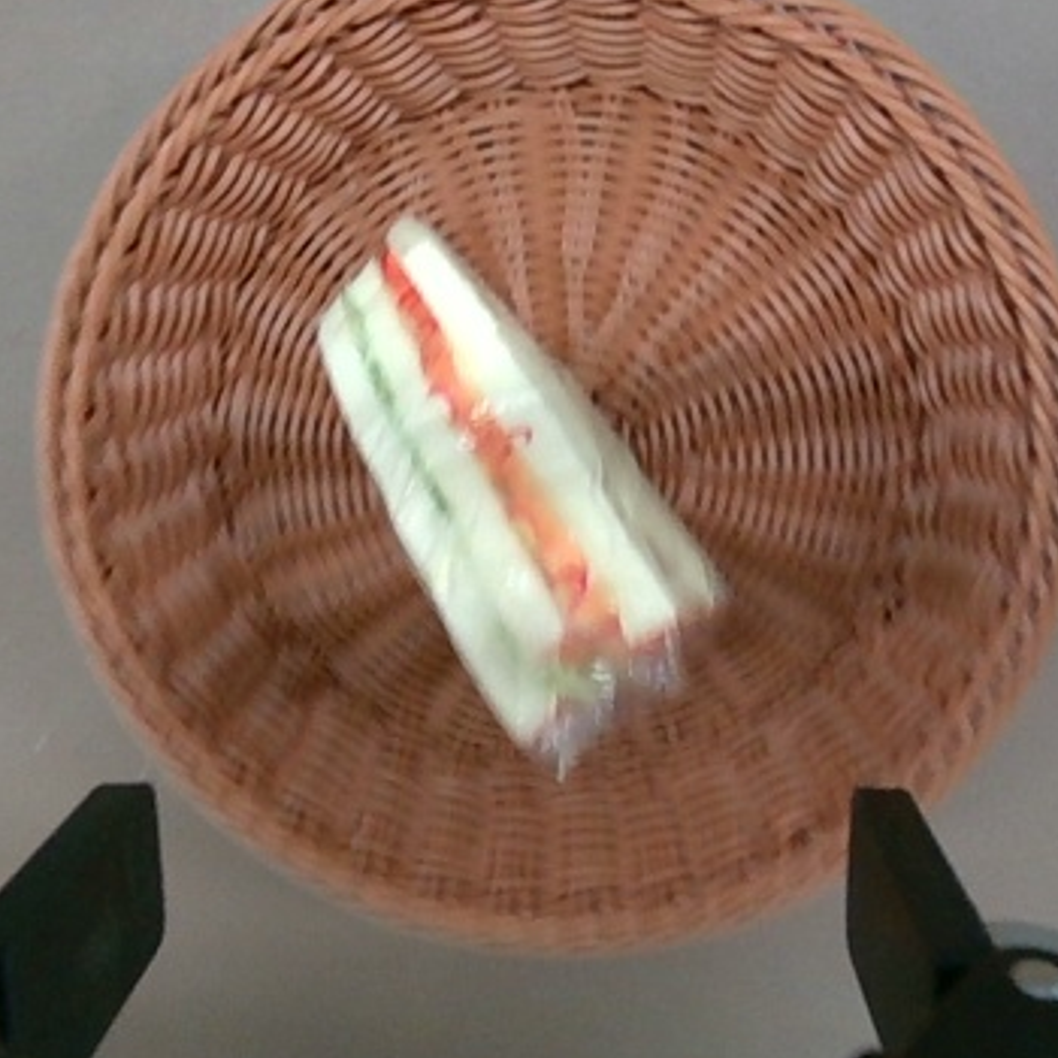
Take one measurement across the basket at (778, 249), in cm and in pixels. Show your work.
Physical span ≈ 28.9 cm
Opposite edges: (163, 758), (965, 110)
Apparent span = √((965 - 163)² + (758 - 110)²) = 1031 px
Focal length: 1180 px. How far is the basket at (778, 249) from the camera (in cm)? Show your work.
Depth = focal length · physical span / apparent span = 1180 · 28.9 / 1031 = 33.1 cm
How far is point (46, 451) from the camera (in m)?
0.324
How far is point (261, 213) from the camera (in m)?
0.346
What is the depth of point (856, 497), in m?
0.371
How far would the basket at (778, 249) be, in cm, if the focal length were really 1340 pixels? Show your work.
Depth = focal length · physical span / apparent span = 1340 · 28.9 / 1031 = 37.6 cm
